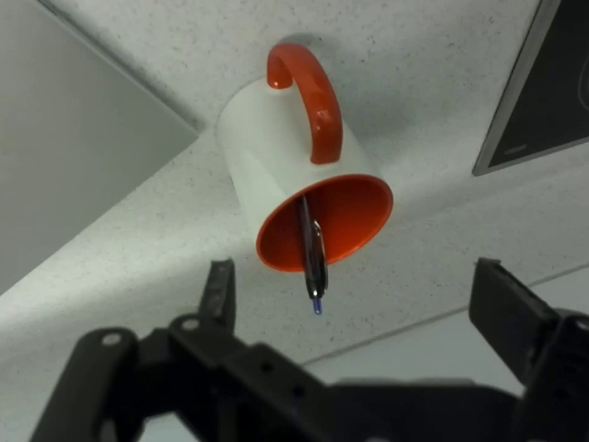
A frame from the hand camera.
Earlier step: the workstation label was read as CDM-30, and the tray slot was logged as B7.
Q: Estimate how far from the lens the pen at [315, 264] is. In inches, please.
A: 10.8
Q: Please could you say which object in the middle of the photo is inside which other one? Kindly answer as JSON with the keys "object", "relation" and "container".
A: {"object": "pen", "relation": "in", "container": "mug"}
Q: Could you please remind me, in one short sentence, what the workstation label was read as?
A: The workstation label was read as CDM-30.
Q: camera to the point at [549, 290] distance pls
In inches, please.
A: 17.4
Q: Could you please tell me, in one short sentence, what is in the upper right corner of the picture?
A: It is a flat black panel with a metallic edge, which looks like part of a cooktop.
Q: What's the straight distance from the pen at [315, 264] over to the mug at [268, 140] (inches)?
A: 3.1
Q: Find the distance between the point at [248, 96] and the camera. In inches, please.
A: 11.0
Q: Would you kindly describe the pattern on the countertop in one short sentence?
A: The countertop is pale with fine speckles all over.
